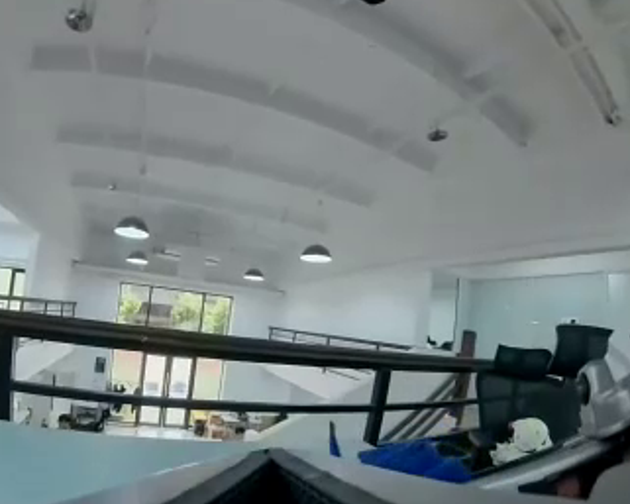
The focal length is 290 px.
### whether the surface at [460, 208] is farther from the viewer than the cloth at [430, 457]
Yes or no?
Yes

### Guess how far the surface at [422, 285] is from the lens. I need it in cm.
510 cm

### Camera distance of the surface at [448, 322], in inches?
222 in

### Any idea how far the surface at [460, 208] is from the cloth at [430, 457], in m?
4.93 m

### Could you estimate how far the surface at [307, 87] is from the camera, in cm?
339 cm

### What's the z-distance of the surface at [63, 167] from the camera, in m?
3.90 m

